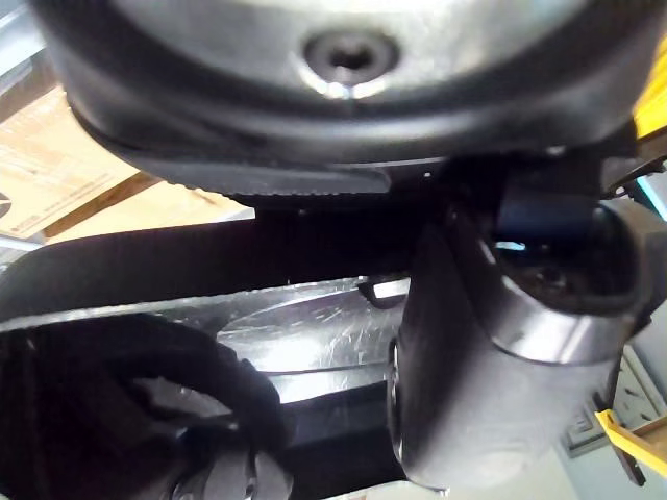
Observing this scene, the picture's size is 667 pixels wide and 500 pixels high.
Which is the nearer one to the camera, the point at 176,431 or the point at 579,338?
the point at 579,338

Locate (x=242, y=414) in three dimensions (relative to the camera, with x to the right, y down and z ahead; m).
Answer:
(-0.037, 0.053, 0.110)

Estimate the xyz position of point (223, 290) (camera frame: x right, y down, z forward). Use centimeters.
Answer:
(-3.0, 0.6, 7.4)

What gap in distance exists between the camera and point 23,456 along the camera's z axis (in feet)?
0.227

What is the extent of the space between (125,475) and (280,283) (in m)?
0.067

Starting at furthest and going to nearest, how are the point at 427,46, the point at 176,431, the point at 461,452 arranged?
the point at 176,431
the point at 461,452
the point at 427,46

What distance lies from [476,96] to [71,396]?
11.1 centimetres

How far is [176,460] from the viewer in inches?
3.56

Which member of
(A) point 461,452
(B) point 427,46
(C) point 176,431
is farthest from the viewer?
(C) point 176,431

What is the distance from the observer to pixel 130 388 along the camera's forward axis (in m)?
0.087

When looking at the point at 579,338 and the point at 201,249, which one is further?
the point at 201,249

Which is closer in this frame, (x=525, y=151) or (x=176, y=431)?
(x=525, y=151)

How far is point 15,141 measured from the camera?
363 mm

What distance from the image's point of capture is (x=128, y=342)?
3.38 inches

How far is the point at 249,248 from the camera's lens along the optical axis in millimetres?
81

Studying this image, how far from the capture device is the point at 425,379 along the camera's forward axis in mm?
65

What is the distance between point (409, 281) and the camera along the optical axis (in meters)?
0.082

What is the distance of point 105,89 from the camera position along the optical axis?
0.045 metres

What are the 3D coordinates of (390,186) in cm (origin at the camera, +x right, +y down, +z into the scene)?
(0.9, -1.6, 6.3)

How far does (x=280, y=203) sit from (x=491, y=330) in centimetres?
6.0

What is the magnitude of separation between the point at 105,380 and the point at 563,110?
11.6 centimetres

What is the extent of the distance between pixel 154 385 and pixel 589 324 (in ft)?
0.346
